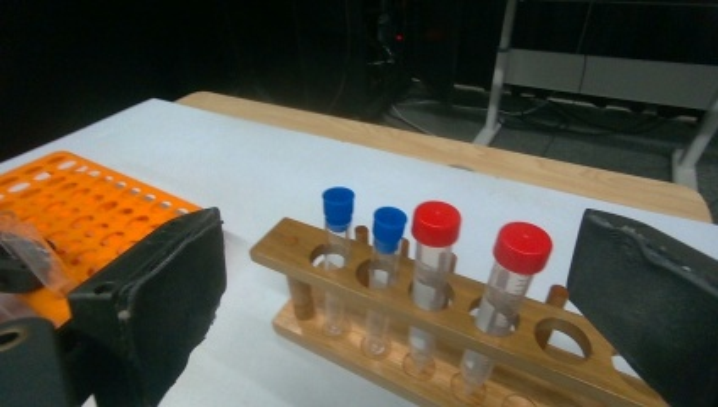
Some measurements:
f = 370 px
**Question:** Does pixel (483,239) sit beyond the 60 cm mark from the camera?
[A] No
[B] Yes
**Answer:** A

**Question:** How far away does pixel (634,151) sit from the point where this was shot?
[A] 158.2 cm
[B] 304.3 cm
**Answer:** A

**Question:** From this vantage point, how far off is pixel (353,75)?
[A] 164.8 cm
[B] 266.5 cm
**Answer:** A

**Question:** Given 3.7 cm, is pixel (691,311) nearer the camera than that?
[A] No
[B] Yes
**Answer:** A

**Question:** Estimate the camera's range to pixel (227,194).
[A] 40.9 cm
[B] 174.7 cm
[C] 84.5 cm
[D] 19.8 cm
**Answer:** A

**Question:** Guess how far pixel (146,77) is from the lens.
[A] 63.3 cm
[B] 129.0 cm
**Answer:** B

